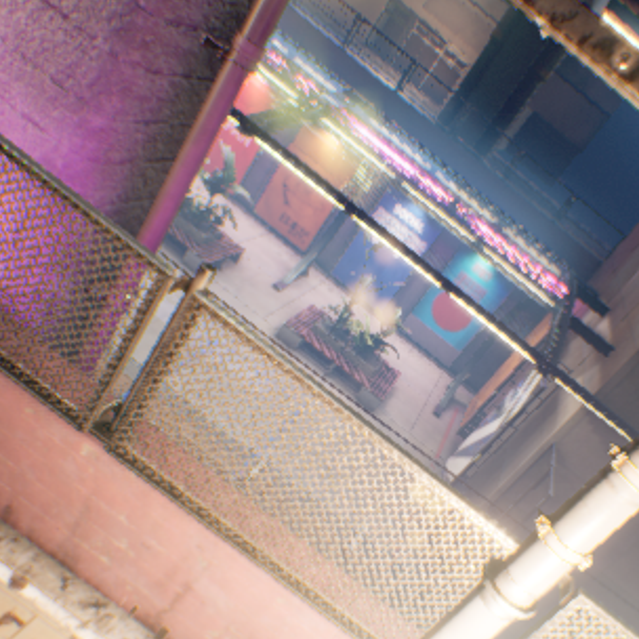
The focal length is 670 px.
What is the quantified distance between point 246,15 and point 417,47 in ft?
144

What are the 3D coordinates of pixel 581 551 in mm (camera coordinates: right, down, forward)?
(1049, 931, 2482)

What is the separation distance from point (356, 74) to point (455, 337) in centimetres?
1034

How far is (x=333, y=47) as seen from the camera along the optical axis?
2608 centimetres

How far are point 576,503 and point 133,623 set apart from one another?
317 centimetres

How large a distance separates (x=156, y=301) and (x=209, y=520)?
4.27 feet

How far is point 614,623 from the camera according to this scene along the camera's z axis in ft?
10.3

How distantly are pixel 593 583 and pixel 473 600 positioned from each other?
14487mm

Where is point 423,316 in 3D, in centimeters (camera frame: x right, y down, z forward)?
(430, 1, 2709)

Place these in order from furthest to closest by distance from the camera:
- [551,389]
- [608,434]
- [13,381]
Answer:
[551,389] > [608,434] > [13,381]

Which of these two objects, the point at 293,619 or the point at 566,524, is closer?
the point at 566,524

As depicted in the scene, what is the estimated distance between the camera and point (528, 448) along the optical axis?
15.3 meters

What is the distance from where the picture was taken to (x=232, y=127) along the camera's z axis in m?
28.0

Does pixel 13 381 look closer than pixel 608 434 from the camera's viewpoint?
Yes

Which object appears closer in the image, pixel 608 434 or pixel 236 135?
pixel 608 434

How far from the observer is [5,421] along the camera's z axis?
168 inches

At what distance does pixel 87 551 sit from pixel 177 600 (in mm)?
660

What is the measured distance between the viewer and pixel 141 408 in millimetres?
3881

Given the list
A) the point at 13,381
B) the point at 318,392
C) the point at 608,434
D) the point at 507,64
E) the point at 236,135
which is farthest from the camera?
the point at 507,64

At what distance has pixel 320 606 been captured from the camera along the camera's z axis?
3799 millimetres

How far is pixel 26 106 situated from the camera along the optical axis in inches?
221

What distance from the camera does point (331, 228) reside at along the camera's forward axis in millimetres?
26137

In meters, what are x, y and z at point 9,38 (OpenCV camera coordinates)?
(-2.17, -1.95, 5.52)
